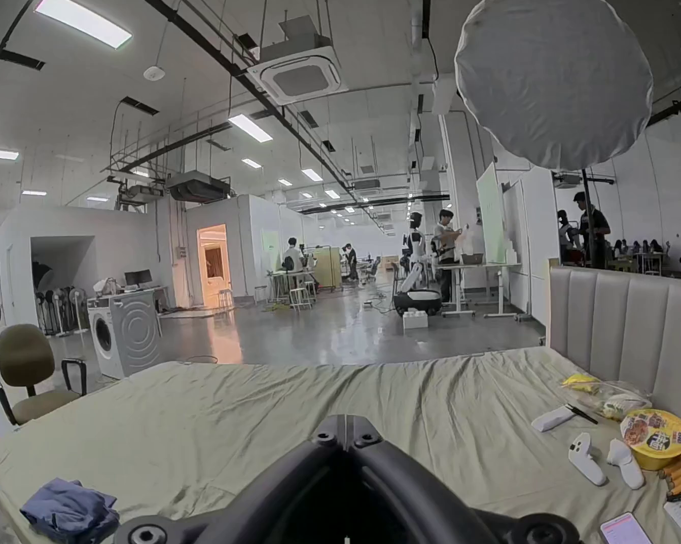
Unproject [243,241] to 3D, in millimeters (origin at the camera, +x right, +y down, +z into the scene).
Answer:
(-2524, -821, 7206)

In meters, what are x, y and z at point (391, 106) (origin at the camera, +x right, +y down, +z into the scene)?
(1.237, -4.176, 6.416)

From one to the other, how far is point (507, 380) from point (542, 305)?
2.497 metres

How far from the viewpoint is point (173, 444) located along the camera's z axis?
59.2 centimetres

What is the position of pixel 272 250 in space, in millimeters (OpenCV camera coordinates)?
(-1853, -598, 7667)

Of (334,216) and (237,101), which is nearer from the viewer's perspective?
(237,101)

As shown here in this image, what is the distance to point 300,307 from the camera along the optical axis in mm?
5971

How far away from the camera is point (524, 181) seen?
2.856 m

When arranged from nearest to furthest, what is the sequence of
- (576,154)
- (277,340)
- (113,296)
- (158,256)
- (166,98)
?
(576,154) → (113,296) → (277,340) → (166,98) → (158,256)

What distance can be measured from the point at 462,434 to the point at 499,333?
105.30 inches

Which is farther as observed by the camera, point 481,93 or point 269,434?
point 481,93

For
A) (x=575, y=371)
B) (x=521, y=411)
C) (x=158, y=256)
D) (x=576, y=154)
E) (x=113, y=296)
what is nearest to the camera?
(x=521, y=411)

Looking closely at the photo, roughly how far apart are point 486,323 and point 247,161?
7438 millimetres

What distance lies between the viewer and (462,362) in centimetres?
101.3

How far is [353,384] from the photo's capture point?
0.955 meters

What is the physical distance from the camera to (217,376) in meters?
1.121

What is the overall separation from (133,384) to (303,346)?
7.830 feet

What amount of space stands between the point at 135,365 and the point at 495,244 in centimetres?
464.8

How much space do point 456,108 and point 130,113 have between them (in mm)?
7549

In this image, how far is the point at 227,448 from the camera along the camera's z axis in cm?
59.8

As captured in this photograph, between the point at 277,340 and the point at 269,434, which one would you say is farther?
the point at 277,340

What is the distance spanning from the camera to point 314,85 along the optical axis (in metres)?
3.260

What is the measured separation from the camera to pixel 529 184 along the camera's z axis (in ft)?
8.943
